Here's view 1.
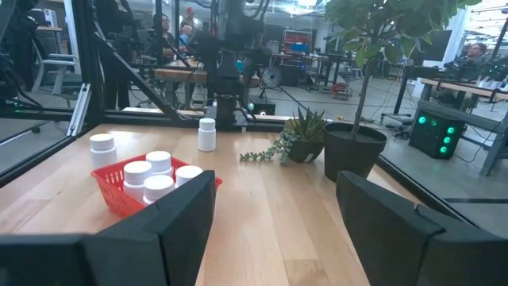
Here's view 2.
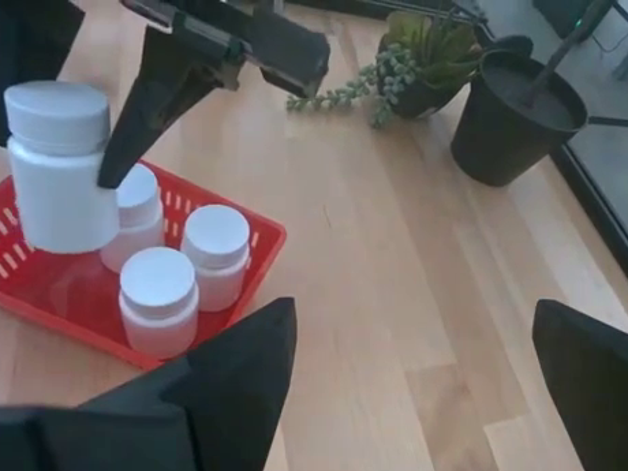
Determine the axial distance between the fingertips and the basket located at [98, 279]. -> 161 mm.
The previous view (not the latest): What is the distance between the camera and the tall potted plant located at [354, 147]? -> 456 mm.
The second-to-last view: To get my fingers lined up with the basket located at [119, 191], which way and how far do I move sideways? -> 178 mm left.
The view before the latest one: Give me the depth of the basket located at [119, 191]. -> 316 mm.
